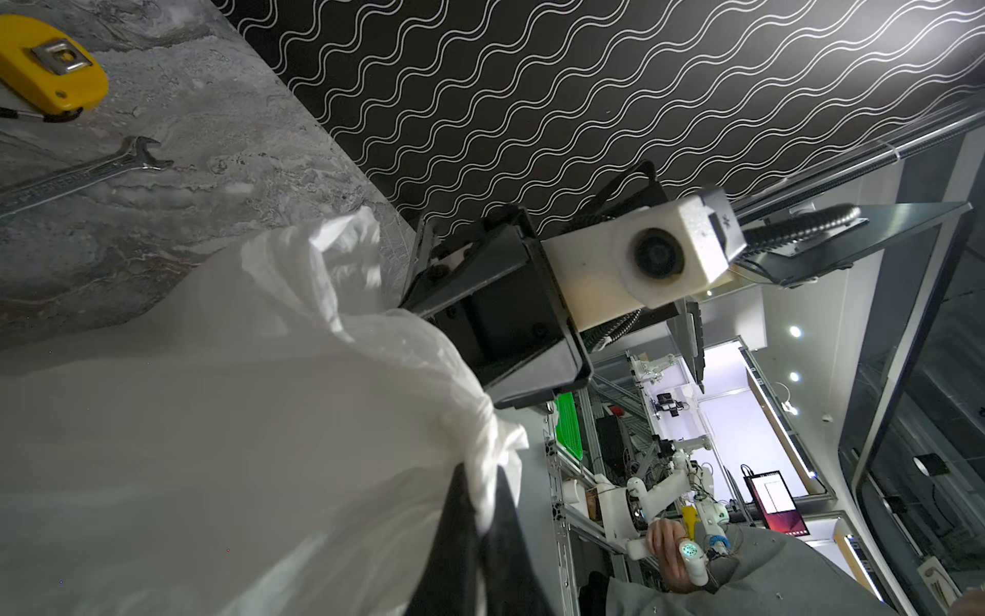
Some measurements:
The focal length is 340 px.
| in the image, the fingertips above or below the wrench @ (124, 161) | below |
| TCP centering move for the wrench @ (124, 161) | left 289 mm, up 48 mm |
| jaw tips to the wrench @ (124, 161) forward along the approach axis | 236 mm |
